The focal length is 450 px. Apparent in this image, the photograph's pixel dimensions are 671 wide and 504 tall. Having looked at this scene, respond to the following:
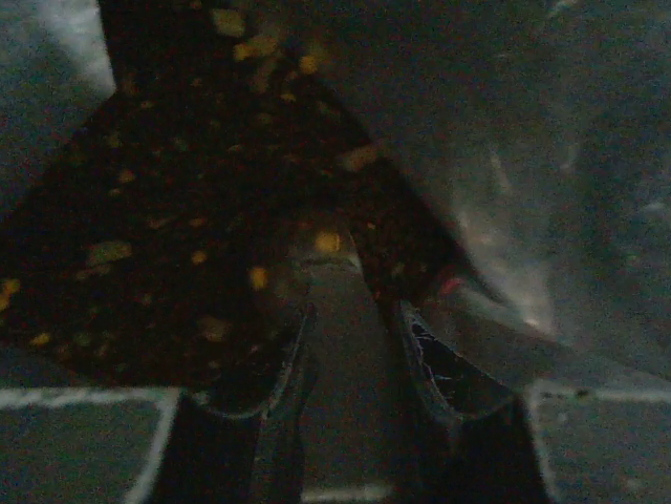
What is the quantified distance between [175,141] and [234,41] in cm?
5.7

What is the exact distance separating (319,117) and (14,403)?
0.733ft

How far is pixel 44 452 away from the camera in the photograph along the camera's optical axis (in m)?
0.033

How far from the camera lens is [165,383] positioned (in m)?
0.238

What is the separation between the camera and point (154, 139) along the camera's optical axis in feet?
0.692

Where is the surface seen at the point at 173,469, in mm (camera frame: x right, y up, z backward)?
(-11, -15, -31)

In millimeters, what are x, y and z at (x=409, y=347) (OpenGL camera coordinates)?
(16, -21, -99)

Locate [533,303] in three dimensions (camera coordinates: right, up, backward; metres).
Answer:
(0.078, -0.020, -0.172)

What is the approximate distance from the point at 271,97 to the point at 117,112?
0.235 feet

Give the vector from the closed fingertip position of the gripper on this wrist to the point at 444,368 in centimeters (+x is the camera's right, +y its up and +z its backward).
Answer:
(1.3, -0.5, 6.2)

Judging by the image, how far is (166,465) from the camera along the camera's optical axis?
0.031m

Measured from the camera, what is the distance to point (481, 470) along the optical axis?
36 millimetres

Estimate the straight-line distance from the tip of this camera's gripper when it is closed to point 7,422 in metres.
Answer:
0.120

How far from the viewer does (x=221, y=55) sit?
221 mm

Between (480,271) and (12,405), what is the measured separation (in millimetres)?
166

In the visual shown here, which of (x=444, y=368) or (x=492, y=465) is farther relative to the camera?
(x=444, y=368)

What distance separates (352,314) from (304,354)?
0.130ft

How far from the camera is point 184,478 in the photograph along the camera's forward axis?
3.1cm

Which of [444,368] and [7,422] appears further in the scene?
[444,368]

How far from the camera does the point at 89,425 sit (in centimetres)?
3.4

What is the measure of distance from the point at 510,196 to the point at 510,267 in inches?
1.08

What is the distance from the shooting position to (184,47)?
21.2cm
